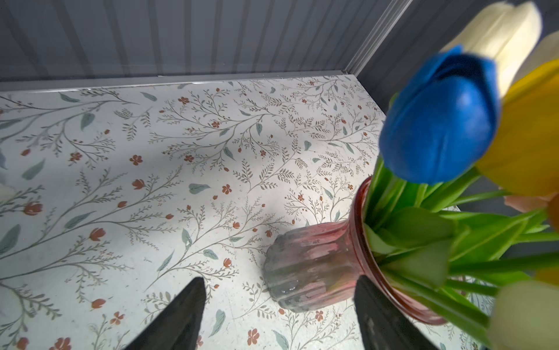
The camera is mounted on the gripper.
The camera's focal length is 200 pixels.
- TCP correction for the white tulip @ 501,33: Right by 8.9cm; up by 10.0cm.
- Vertical TCP aim correction toward the blue tulip @ 441,124 (wrist cam): Up.
- the vase separation from fingertips: 11.0cm.
- jaw tips to the white tulip @ 501,33 forward along the tool axis: 3.1cm.
- the blue tulip @ 441,124 sideways distance from gripper: Right by 4.9cm.
